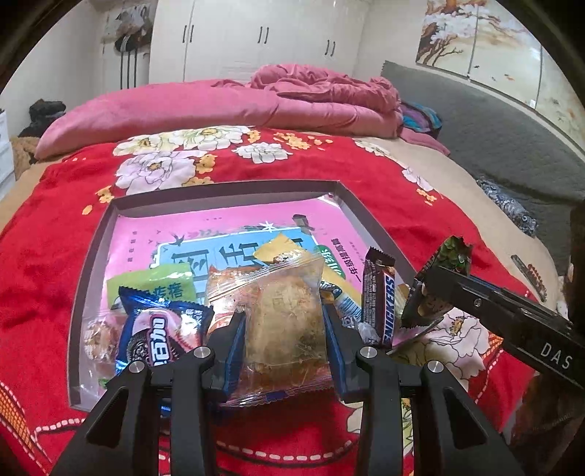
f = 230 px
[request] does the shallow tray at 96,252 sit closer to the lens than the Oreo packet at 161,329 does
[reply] no
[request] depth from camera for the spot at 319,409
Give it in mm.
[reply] 131 millimeters
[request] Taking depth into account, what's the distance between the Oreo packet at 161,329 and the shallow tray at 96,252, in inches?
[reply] 5.6 inches
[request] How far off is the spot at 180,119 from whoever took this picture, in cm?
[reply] 44.9 centimeters
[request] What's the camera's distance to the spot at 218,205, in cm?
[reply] 26.4 centimeters
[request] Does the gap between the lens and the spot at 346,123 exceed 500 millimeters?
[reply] yes
